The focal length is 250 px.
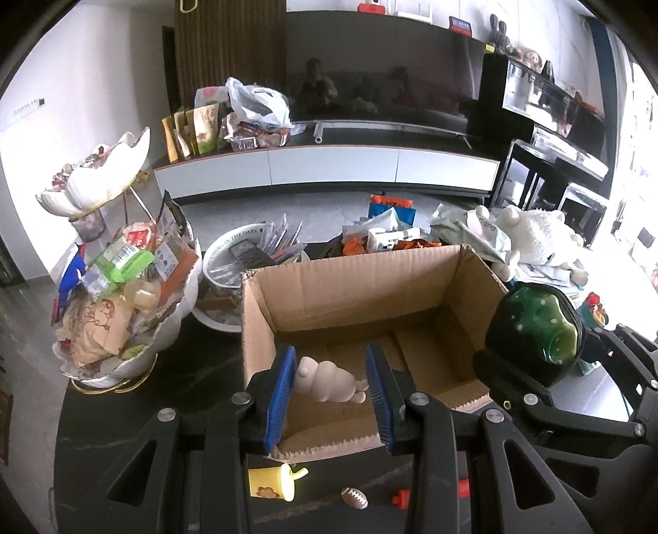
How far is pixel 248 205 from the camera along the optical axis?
55.00 inches

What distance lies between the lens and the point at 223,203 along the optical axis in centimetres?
144.1

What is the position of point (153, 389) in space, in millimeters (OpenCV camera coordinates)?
(-249, 145, 273)

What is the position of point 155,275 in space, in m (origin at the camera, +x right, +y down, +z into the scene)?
(-0.213, -0.013, 0.258)

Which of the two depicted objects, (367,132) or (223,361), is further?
(367,132)

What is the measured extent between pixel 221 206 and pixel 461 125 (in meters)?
1.60

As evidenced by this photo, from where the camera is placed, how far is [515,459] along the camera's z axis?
4.6cm

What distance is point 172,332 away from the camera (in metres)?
0.23

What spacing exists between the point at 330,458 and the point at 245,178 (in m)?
1.26

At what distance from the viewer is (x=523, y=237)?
370 millimetres

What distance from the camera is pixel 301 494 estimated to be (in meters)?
0.20

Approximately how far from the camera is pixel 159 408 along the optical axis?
10.04 inches

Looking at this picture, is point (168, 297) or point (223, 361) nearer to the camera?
point (168, 297)

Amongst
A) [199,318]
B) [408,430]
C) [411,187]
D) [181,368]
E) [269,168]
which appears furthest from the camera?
[411,187]

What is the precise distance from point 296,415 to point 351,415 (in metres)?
0.06

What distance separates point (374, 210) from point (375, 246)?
0.294 ft

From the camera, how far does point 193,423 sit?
0.07 m

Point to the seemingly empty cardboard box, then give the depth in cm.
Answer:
(370, 296), 24.6 cm
